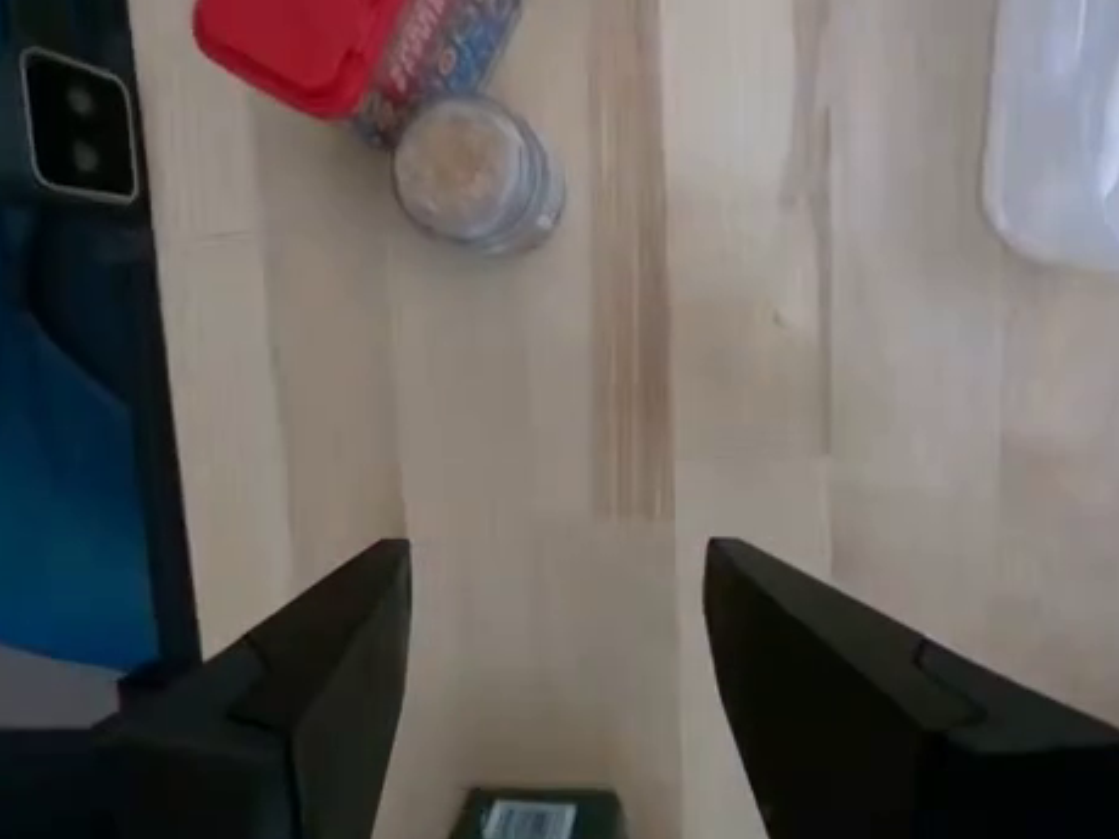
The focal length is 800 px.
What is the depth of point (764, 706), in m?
0.088
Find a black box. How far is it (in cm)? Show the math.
Location: (530, 828)
Endpoints: (454, 828), (622, 828)
Size in the image = 622 − 454 = 168 px
True size ≈ 5.6 cm
Distance = focal length × true size / size in the image = 800 × 5.6 / 168 = 26.7 cm
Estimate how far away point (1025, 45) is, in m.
0.215
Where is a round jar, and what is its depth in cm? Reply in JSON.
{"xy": [474, 171], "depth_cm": 19.9}
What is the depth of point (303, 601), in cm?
8.3
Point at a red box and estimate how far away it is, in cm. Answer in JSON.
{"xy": [352, 40], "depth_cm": 18.1}
